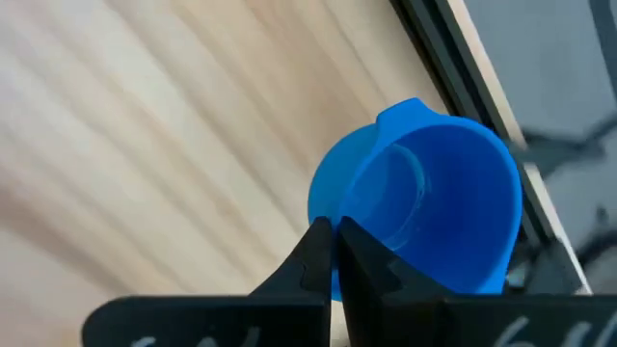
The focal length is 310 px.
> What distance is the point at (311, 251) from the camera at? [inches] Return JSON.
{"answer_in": 3}
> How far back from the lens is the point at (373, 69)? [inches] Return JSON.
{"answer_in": 8}
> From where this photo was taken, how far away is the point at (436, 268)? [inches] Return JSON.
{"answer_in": 5}
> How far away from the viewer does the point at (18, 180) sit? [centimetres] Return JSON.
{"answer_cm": 19}
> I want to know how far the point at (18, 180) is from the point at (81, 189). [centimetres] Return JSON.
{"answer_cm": 3}
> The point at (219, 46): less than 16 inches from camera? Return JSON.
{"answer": true}
